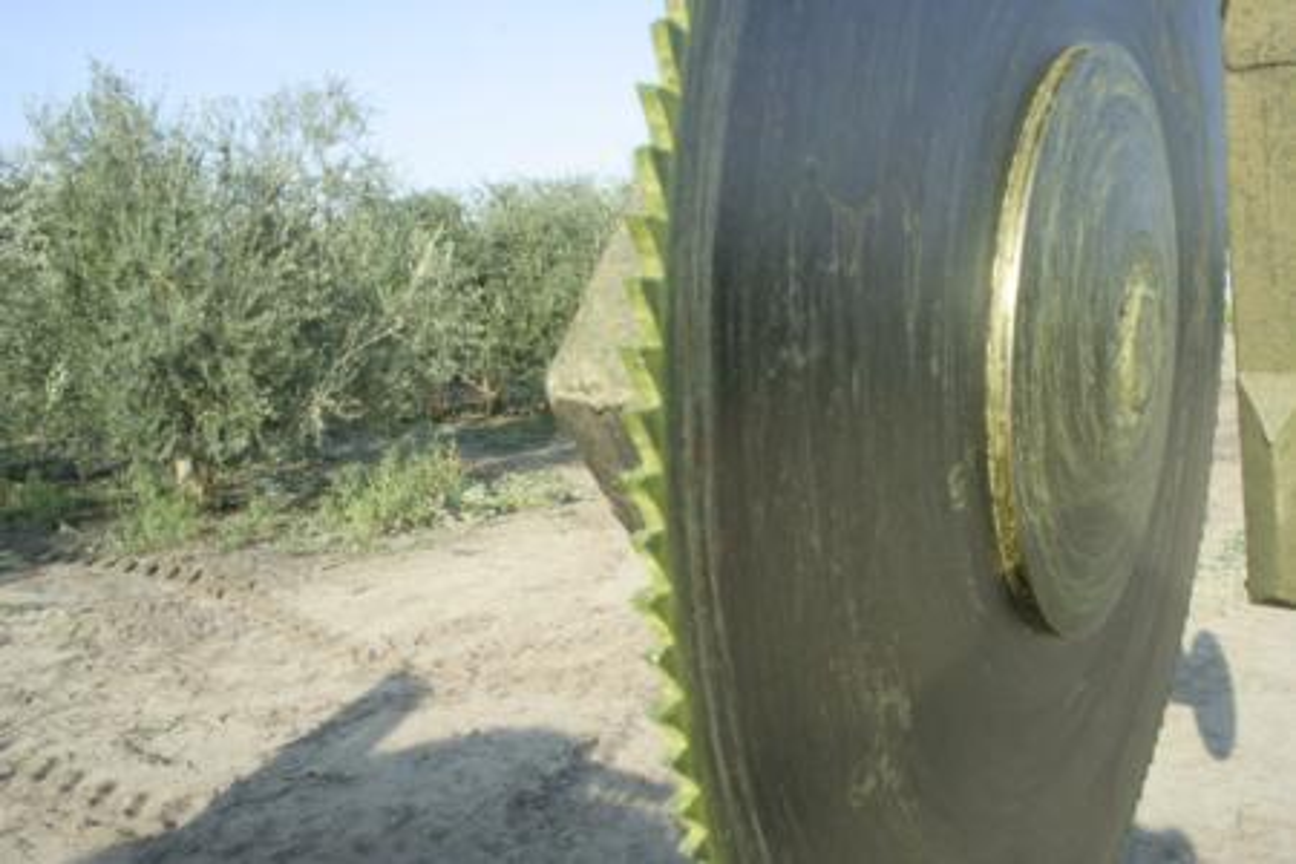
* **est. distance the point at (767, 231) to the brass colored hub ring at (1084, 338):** 14.1cm
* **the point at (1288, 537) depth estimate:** 82.3cm
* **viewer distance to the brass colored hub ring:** 75.7cm
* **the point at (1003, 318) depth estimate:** 74.3cm
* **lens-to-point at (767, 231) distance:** 72.3cm
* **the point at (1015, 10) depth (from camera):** 74.7cm
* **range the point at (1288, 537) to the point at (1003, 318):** 18.7cm
